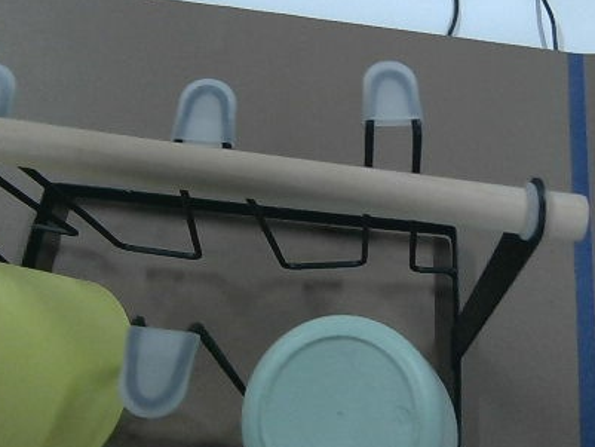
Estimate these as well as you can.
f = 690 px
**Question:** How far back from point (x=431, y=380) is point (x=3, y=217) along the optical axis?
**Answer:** 7.9 inches.

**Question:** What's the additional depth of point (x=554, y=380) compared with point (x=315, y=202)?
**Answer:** 5.7 inches.

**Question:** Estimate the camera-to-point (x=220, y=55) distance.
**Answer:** 17.4 inches.

